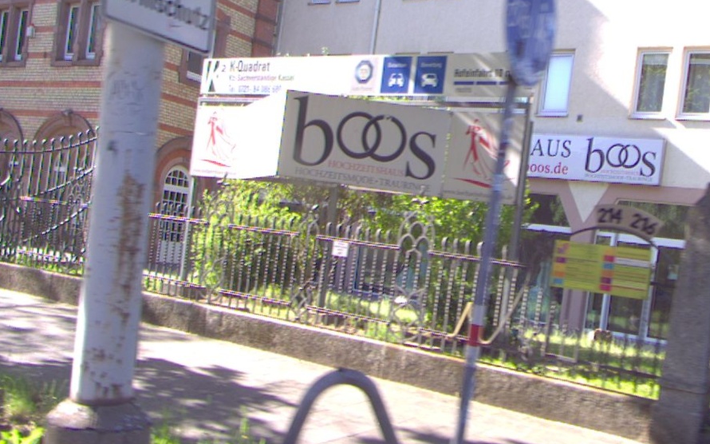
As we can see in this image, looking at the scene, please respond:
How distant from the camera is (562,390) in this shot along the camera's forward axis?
658 cm

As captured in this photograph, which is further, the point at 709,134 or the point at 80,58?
the point at 80,58

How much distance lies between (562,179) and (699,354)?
504 inches

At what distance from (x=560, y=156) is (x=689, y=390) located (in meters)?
13.1

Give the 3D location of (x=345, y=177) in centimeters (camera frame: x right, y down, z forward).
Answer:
(-7, -51, 958)

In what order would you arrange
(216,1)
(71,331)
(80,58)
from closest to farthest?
(216,1)
(71,331)
(80,58)

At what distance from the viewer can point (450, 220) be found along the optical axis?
10147 mm

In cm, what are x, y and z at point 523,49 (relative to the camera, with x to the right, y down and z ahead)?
(78, -76, 358)

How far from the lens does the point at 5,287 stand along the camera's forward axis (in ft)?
40.1

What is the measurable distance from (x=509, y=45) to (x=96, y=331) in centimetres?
712

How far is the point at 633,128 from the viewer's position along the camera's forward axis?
17466 mm

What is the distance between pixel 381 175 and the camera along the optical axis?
31.2 feet

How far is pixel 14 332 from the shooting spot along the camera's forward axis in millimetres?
8736

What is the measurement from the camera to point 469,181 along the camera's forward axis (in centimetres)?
916

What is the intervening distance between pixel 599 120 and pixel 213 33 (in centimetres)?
1544

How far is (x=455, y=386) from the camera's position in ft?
23.9

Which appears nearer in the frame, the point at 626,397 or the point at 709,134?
the point at 626,397

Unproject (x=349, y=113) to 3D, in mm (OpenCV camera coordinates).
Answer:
(-29, -1239, 9604)

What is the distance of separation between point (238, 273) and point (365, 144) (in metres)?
4.24

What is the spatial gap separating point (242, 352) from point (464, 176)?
3172 mm

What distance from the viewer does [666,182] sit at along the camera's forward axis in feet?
55.2

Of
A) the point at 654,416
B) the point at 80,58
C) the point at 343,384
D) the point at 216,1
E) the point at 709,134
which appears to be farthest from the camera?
the point at 80,58

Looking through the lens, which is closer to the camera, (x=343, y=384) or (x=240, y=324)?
(x=343, y=384)
